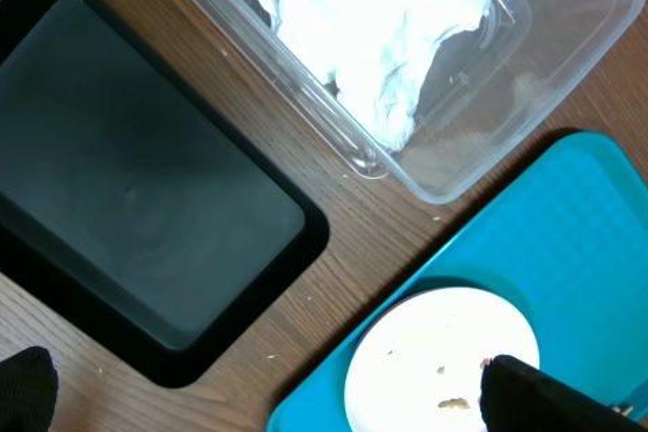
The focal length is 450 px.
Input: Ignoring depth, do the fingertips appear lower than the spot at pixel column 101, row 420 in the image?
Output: nope
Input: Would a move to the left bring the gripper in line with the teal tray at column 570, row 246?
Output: nope
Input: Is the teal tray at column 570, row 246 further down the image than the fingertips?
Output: nope
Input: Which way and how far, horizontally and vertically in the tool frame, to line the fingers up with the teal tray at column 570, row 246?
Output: right 11.0 inches, then down 5.4 inches
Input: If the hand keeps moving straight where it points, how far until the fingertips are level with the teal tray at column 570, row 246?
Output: 11.4 inches
